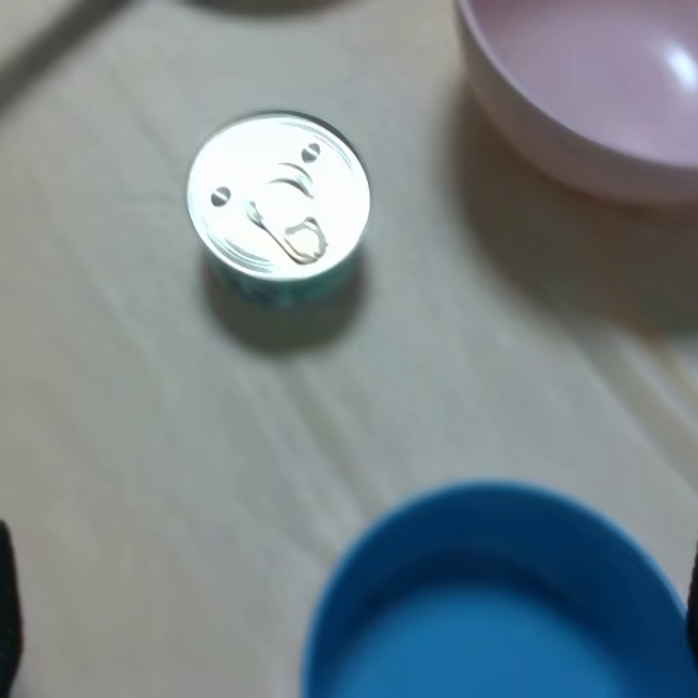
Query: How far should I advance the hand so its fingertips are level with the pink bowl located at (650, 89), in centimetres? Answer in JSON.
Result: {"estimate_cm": 27.9}
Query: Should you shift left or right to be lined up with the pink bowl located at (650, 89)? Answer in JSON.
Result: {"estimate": "right"}
